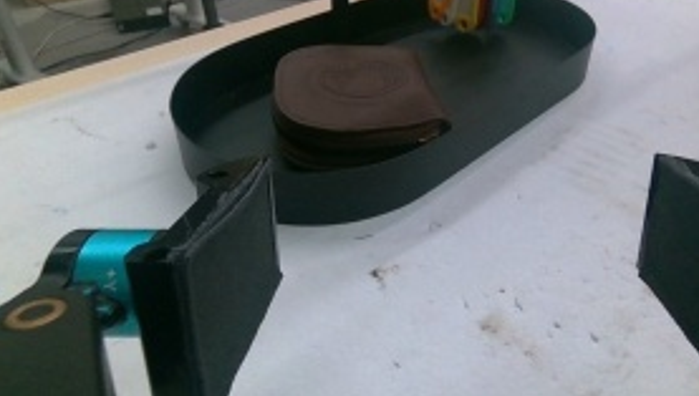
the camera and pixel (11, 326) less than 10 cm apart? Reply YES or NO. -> YES
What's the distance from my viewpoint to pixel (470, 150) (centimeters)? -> 27.8 cm.
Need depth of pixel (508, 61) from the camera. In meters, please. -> Roughly 0.375 m.
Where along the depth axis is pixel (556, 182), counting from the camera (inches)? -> Approximately 10.6 in.
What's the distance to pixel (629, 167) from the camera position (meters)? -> Somewhere near 0.277 m.
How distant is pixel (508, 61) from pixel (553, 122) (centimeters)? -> Looks like 8.0 cm.
